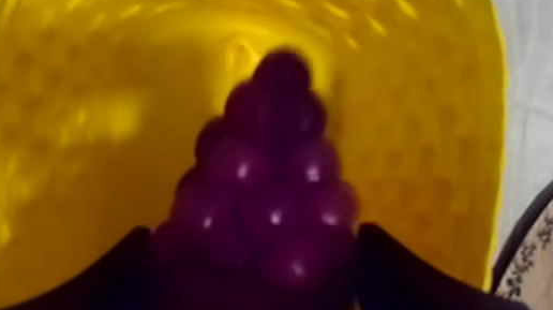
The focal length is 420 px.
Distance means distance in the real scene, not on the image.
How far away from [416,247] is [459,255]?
2.9cm

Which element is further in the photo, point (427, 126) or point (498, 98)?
point (427, 126)

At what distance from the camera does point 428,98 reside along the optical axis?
0.589 feet

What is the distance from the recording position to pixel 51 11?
151 mm

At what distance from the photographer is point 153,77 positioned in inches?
8.98

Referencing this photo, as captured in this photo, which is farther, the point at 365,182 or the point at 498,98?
the point at 365,182

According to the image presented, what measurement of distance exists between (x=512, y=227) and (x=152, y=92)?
258 mm

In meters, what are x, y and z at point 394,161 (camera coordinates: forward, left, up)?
(0.202, -0.059, -0.003)

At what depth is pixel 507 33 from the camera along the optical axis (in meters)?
0.269

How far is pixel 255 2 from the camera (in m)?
0.221

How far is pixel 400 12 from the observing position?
0.183m

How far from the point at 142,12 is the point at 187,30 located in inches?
1.20

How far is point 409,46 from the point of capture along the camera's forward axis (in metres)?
0.187

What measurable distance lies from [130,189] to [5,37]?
0.118 meters

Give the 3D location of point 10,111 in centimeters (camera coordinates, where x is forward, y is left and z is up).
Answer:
(13.6, 10.3, 1.7)

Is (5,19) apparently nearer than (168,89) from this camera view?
Yes

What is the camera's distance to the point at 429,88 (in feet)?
0.586
